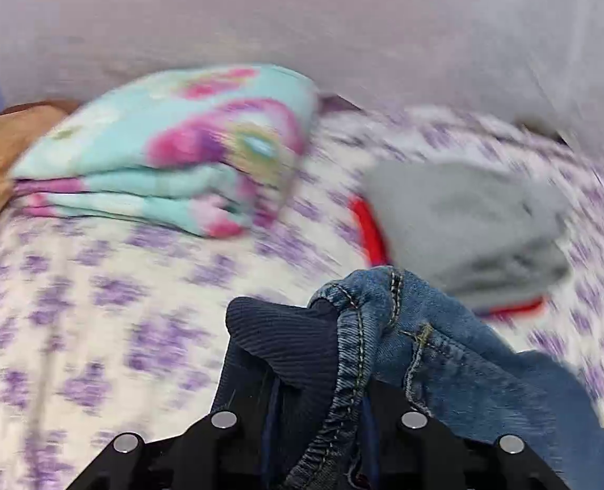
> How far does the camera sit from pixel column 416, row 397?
About 4.4 inches.
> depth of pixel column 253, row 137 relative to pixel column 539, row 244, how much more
About 2.9 inches.
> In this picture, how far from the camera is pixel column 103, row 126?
About 15.0 inches.
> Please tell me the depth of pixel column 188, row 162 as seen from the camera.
About 13.0 inches.
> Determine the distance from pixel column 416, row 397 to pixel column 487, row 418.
About 1.4 inches.
